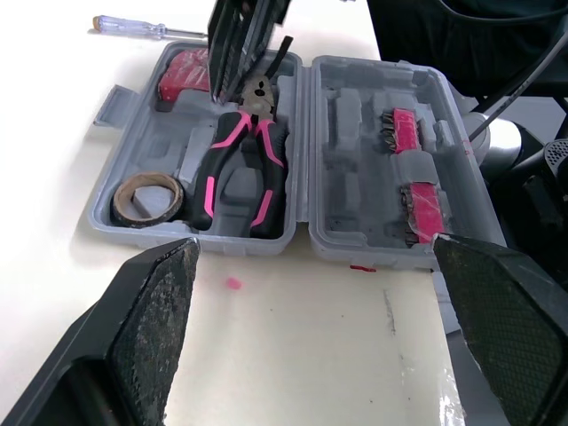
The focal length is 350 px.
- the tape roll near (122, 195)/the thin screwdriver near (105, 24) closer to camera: tape roll
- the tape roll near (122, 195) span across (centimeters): 4.2
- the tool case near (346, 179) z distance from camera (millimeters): 245
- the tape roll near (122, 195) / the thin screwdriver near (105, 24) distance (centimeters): 22.1
